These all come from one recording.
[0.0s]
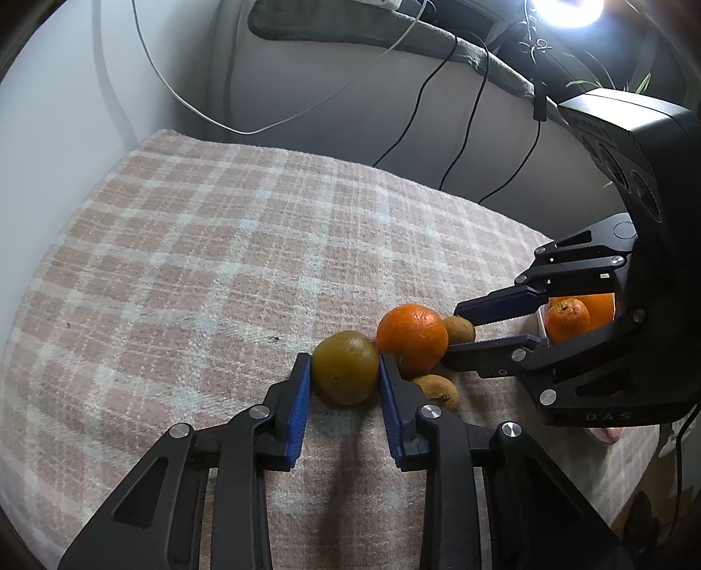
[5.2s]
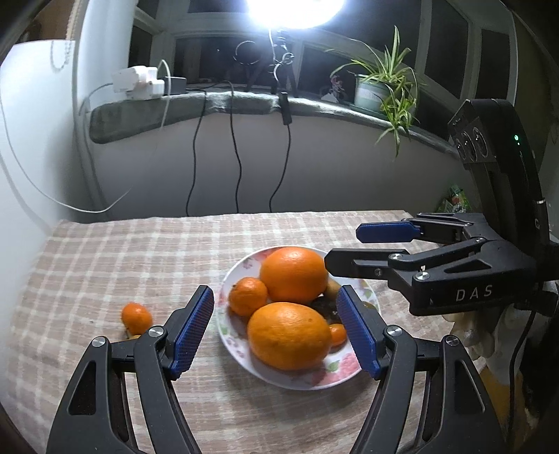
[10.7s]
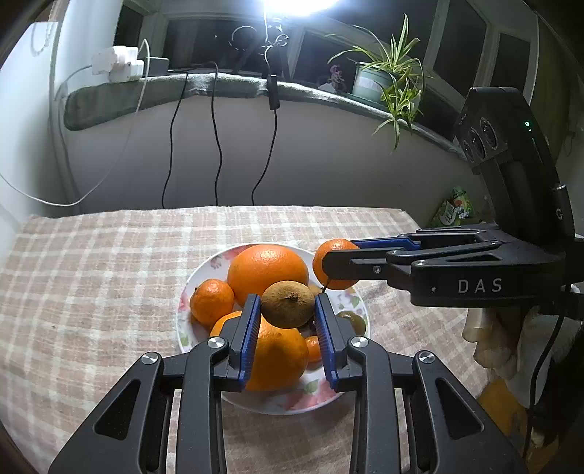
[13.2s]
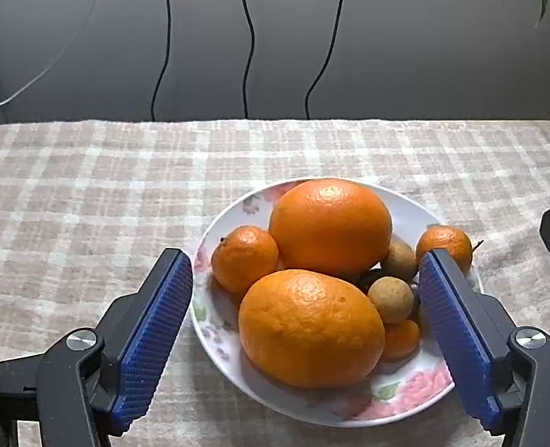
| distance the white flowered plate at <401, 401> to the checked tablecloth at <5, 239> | 28.9 cm. |
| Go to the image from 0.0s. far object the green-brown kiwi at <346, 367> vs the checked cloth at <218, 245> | The checked cloth. |
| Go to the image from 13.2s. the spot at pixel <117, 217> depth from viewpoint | 30.9 cm. |
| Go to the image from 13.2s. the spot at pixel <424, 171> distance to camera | 37.0 cm. |
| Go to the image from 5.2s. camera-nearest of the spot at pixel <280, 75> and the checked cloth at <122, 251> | The checked cloth at <122, 251>. |
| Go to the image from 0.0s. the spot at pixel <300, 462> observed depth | 9.8 cm. |
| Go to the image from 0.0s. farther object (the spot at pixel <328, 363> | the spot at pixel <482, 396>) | The spot at pixel <482, 396>. |
